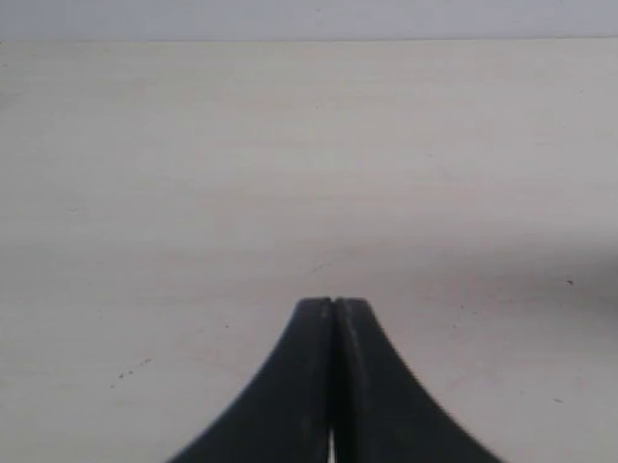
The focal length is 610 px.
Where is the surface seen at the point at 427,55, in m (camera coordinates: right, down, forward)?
(0.122, -0.181, 0.617)

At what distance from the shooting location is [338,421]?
0.332 ft

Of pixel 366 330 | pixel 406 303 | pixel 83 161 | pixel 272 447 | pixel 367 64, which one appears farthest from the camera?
pixel 367 64

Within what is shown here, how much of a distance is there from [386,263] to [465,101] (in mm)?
225

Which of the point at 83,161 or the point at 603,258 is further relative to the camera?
the point at 83,161

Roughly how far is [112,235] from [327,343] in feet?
1.129

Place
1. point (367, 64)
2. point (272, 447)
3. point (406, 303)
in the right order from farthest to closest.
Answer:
point (367, 64)
point (406, 303)
point (272, 447)

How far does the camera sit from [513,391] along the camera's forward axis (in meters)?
0.312

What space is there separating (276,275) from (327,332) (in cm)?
28.0

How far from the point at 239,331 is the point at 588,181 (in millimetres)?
275

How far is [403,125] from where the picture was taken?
512mm

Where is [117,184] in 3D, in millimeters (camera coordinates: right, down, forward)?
(-141, -36, 460)

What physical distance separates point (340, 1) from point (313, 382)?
1.959ft

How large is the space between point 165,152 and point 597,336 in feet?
1.095

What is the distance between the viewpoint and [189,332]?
1.147 feet

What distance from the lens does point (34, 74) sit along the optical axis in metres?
0.609

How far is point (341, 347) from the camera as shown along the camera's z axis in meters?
0.098

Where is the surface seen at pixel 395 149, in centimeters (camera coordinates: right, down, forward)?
(6.9, -6.6, 48.4)

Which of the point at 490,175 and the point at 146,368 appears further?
the point at 490,175

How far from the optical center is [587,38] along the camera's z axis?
2.089 ft

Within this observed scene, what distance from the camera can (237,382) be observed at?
1.061 ft

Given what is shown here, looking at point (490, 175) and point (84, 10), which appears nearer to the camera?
point (490, 175)

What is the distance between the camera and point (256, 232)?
0.412m
